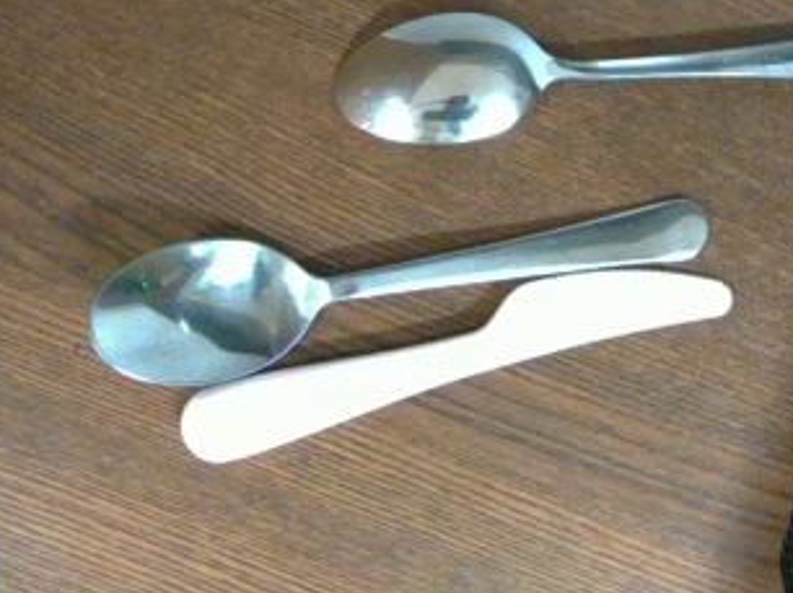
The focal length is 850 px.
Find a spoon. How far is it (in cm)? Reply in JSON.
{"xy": [439, 84], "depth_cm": 26.5}
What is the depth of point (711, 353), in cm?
27.1
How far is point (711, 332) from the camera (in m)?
0.271
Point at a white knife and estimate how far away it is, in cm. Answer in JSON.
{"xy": [561, 312], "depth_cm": 26.5}
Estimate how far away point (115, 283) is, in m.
0.233
